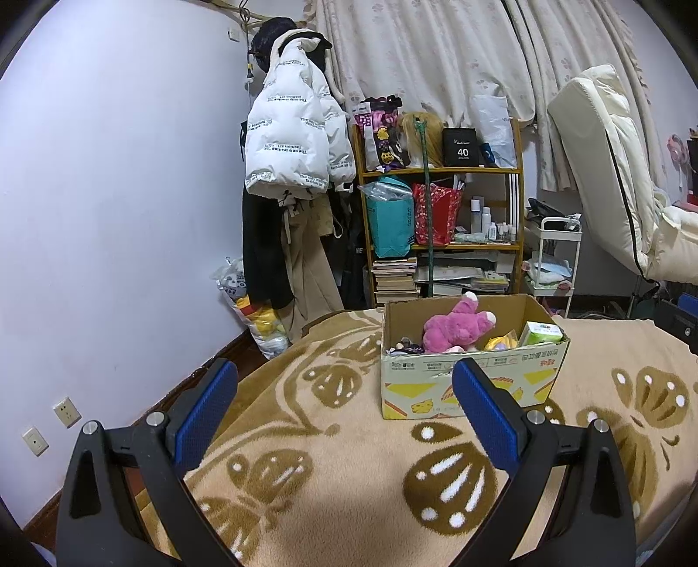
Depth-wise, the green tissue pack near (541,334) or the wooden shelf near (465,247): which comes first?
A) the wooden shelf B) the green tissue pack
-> B) the green tissue pack
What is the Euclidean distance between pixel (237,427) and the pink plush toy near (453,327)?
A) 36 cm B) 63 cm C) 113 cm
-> A) 36 cm
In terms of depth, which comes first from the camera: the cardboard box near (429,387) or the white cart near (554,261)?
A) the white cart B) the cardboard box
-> B) the cardboard box
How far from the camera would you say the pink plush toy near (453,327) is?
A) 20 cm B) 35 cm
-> B) 35 cm
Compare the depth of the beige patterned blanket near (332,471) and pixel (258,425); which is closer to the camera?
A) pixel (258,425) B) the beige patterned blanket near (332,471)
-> B) the beige patterned blanket near (332,471)
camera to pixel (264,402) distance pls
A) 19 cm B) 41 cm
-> B) 41 cm
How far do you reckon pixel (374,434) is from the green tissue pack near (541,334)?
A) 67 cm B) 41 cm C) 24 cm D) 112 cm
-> C) 24 cm
